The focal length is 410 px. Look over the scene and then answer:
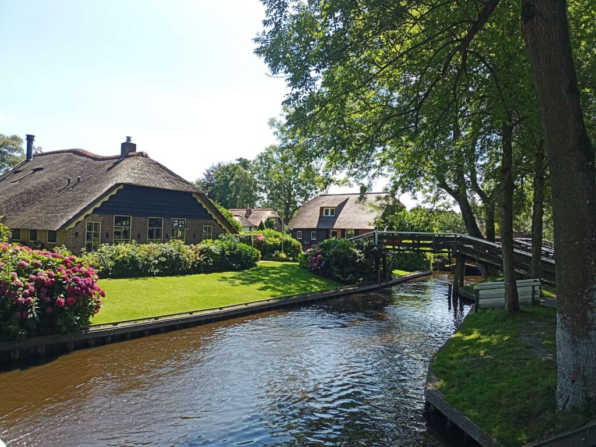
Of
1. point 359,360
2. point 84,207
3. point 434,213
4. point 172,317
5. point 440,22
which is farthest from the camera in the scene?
point 434,213

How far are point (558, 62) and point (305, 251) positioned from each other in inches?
1724

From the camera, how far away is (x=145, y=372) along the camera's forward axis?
410 inches

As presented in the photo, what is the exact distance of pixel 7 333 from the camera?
1063cm

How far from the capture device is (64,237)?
20.8 meters

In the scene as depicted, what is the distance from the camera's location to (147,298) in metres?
16.1

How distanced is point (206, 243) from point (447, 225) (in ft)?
113

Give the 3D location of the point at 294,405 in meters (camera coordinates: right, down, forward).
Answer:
(-0.08, 3.84, 8.68)

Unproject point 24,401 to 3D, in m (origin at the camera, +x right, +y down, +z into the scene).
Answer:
(-5.69, 3.71, 8.56)

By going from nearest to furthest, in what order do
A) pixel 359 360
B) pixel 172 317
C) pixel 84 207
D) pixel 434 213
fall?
pixel 359 360 < pixel 172 317 < pixel 84 207 < pixel 434 213

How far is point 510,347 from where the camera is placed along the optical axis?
9297mm

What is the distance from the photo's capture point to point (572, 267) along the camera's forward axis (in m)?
5.61

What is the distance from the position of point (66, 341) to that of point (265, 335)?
19.7ft

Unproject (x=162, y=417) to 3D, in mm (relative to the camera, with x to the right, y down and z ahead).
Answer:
(-2645, 3778, 8008)

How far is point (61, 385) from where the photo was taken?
9.47 meters

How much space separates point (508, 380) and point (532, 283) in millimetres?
8175

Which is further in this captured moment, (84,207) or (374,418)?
(84,207)

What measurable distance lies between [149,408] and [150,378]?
5.72 ft

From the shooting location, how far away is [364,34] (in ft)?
32.0

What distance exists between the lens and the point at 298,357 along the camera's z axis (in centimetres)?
1191

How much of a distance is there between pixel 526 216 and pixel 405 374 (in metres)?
21.2

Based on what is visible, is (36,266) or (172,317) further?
(172,317)
